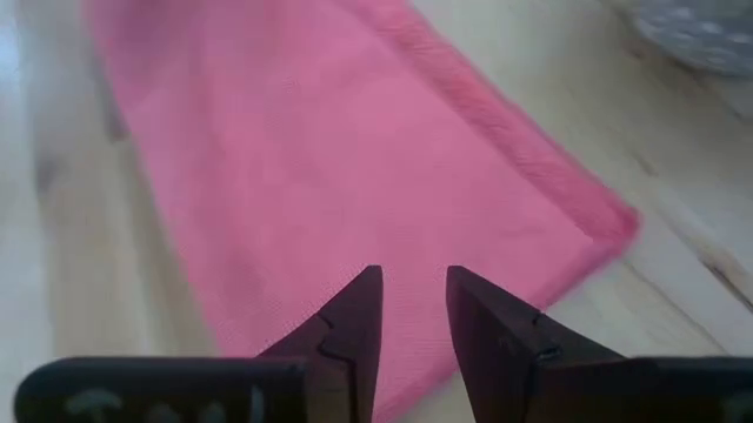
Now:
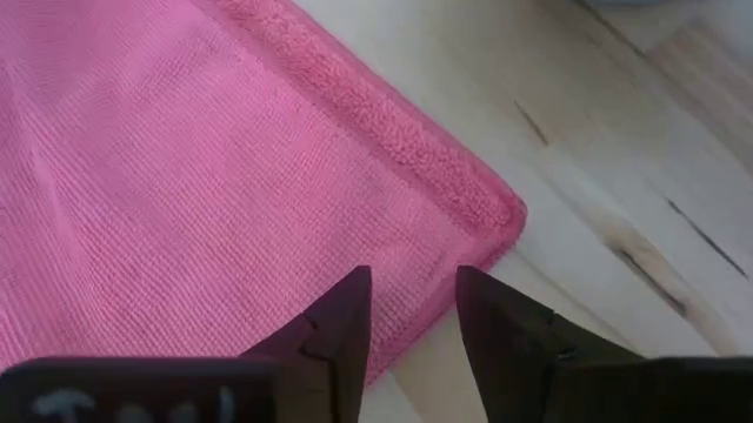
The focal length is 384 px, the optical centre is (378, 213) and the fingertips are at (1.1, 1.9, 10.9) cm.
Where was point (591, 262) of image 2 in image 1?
[687, 273]
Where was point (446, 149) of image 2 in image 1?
[570, 168]
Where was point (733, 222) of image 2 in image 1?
out of view
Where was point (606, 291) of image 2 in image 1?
[699, 299]
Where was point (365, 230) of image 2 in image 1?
[501, 222]
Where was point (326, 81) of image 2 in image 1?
[471, 102]
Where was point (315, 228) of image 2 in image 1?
[460, 214]
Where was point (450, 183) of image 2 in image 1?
[572, 195]
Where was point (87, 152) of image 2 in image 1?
[272, 128]
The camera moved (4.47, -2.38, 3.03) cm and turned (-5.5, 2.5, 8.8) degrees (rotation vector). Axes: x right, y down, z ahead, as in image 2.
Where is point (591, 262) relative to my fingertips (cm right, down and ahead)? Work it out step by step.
Same point in image 1: (687, 273)
Lens distortion: small
Without the rotation = (687, 273) rotated by (5.5, -2.5, -8.8) degrees = (662, 190)
Shift in y = 190 - 262 = -72 px
Pixels from centre = 190 - 213 = -23 px
Depth = (focal length * move down - pixels from centre * move ahead) / shift = (384 * (-2.38) - (-23) * 3.03) / (-72) = (-913.92 - (-69.69)) / (-72) = -844.23 / (-72) = 11.7 cm
Right of the camera = (x - centre x) * depth / focal length = (591 - 378) * 11.7 / 384 = 6.5 cm
Down from the camera = (y - centre y) * depth / focal length = (262 - 213) * 11.7 / 384 = 1.5 cm
Offset = (right, down, depth) - fingertips = (6.5, 1.5, 11.7) - (1.1, 1.9, 10.9) = (5.4, -0.4, 0.8) cm
Between the fingers? no
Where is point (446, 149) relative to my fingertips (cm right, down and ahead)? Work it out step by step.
Same point in image 1: (570, 168)
Lens distortion: small
Without the rotation = (570, 168) rotated by (5.5, -2.5, -8.8) degrees = (541, 104)
Shift in x = 541 - 446 = 95 px
Pixels from centre = 541 - 378 = 163 px
Depth = (focal length * move right - pixels from centre * move ahead) / shift = (384 * 4.47 - 163 * 3.03) / 95 = (1716.48 - 493.89) / 95 = 1222.59 / 95 = 12.9 cm
Right of the camera = (x - centre x) * depth / focal length = (446 - 378) * 12.9 / 384 = 2.3 cm
Down from the camera = (y - centre y) * depth / focal length = (149 - 213) * 12.9 / 384 = -2.1 cm
Offset = (right, down, depth) - fingertips = (2.3, -2.1, 12.9) - (1.1, 1.9, 10.9) = (1.2, -4.0, 2.0) cm
Between the fingers? no
